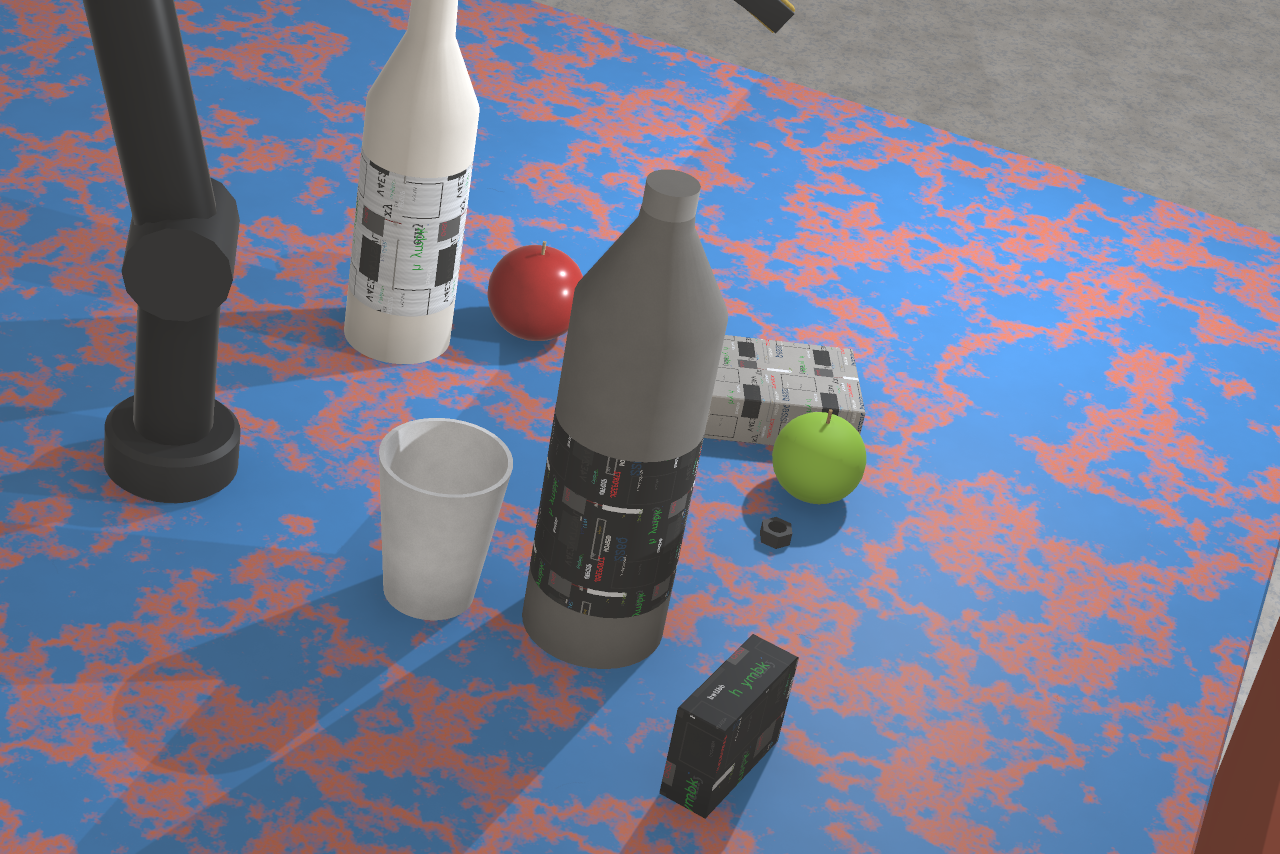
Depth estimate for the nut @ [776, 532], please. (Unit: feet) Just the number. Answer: 5.0
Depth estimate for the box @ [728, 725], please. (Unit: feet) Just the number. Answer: 4.2
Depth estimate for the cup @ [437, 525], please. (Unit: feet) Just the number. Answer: 4.5
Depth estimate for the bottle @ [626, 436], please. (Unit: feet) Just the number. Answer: 4.3
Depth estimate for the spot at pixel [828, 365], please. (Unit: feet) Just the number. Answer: 5.5
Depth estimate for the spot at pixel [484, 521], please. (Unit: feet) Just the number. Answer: 4.5
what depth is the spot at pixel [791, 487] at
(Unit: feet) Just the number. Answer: 5.1
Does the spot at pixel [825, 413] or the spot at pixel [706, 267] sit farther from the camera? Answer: spot at pixel [825, 413]
